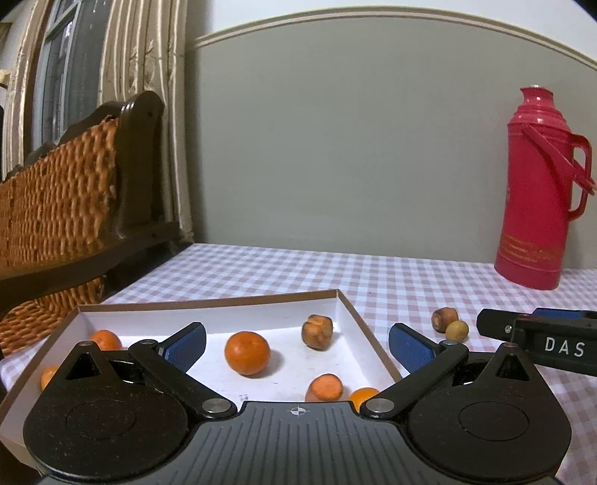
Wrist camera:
Quick one: is the stubby orange-brown fruit at [318, 329] under 6.7 cm wide?
yes
i need the depth for the cardboard box at [355, 356]
(Unit: centimetres) Digits only.
25.7
How far does the camera sit from the stubby orange-brown fruit at [318, 329] (centimetres)? Digits only.
26.6
